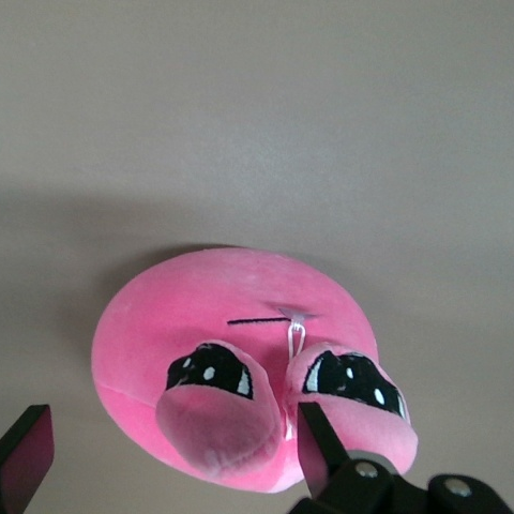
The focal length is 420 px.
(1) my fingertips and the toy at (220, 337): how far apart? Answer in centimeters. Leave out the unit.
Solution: 6.1
